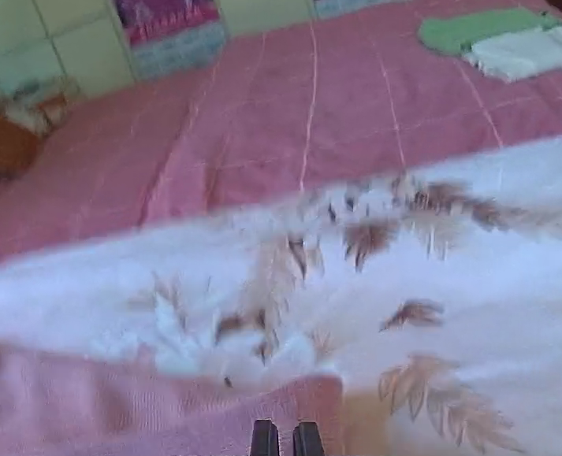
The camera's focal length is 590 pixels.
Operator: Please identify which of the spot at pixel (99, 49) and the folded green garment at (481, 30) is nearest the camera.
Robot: the folded green garment at (481, 30)
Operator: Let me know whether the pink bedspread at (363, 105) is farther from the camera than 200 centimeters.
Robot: no
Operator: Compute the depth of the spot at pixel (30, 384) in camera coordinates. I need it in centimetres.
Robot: 23.4 centimeters
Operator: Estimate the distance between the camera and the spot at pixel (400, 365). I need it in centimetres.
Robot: 19.4 centimeters
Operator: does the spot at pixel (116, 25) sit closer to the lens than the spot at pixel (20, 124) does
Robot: no
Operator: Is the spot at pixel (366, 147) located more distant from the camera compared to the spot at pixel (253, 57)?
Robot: no
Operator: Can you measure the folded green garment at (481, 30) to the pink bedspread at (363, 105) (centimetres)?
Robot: 39.7 centimeters
